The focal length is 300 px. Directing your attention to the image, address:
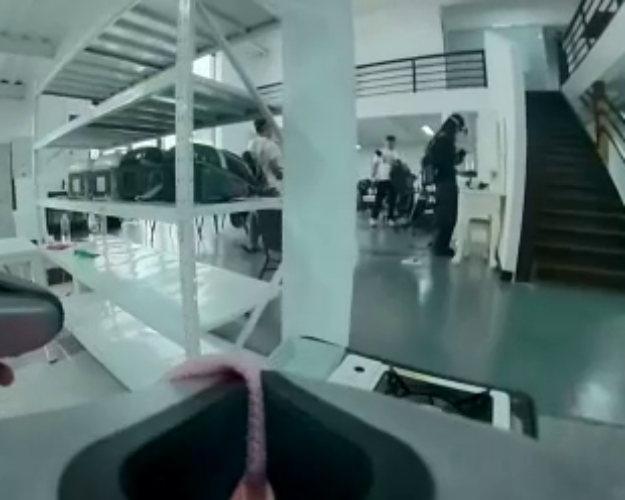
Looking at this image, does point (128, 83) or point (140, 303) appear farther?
point (128, 83)

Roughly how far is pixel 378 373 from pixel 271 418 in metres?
0.548

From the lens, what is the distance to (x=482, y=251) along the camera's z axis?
3.318m

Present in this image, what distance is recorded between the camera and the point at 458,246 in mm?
3283

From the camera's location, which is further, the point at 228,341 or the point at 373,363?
the point at 228,341

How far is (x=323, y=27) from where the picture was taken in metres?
0.961

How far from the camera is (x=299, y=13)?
97.1 cm

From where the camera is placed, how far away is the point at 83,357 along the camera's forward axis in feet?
5.141

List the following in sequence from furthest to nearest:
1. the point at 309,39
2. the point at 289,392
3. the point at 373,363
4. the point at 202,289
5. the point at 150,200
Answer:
1. the point at 202,289
2. the point at 150,200
3. the point at 309,39
4. the point at 373,363
5. the point at 289,392

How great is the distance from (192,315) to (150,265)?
2.829 feet

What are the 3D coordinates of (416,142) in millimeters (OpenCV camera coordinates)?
(2070, -2057, 5650)

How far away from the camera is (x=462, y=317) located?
2.058m

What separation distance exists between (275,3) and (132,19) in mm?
628

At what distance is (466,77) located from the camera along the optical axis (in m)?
4.963

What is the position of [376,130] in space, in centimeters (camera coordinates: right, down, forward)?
(135.1, -242.3, 593.5)

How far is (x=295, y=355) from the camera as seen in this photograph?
0.791 meters

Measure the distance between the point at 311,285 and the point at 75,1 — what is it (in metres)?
3.152

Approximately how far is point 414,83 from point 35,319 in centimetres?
665.3

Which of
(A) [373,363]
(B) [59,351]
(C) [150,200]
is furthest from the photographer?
(B) [59,351]

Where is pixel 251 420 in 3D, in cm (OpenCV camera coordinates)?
(-2.0, 6.2, 10.1)

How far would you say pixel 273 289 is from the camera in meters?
1.290

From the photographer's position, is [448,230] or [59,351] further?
[448,230]

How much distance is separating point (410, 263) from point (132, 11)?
3.101 m
